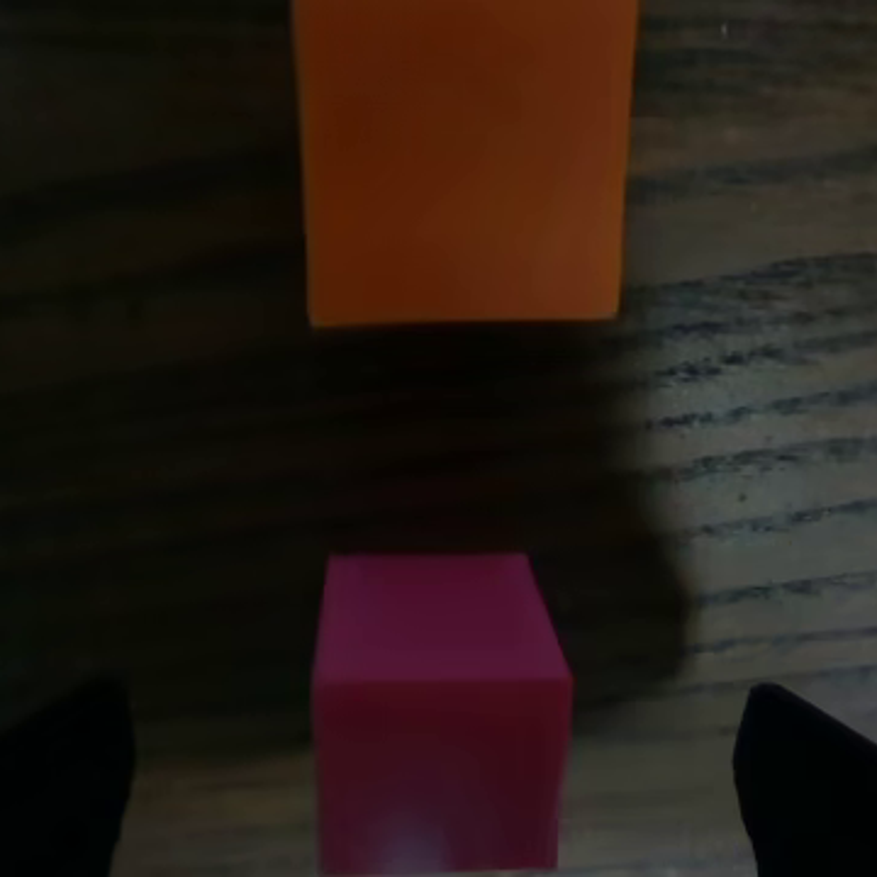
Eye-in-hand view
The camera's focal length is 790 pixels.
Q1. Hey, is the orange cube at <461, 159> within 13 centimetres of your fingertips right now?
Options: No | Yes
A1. Yes

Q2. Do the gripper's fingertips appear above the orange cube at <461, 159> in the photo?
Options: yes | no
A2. no

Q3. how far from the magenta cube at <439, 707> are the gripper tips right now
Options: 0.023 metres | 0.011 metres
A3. 0.023 metres

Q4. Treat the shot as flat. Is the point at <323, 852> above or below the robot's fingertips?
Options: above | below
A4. below

